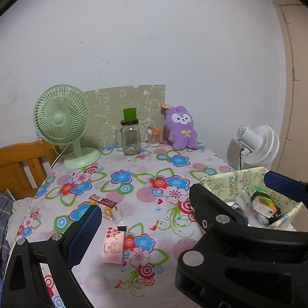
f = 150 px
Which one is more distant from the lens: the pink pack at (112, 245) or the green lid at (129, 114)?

the green lid

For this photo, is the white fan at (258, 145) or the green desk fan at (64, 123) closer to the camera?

the green desk fan

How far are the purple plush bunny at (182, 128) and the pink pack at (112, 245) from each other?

52.2 centimeters

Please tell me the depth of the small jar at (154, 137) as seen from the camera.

65.4 centimeters

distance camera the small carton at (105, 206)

27.1 centimeters

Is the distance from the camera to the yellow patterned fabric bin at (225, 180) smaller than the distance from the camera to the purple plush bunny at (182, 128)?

yes

